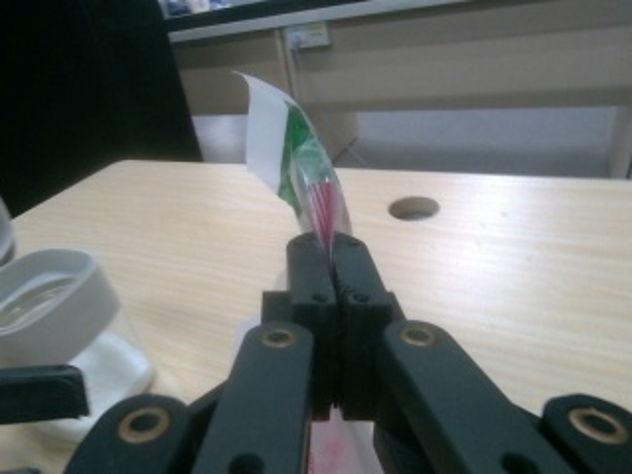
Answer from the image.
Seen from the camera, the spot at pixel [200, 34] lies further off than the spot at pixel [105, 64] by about 14.0 in.
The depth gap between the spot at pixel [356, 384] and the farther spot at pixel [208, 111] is 80.1 in.
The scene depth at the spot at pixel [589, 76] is 54.3 in.
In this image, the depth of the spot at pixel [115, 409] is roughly 2.1 in.
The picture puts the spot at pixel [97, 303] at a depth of 9.5 in.
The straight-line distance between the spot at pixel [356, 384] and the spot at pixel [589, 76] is 64.0 in.
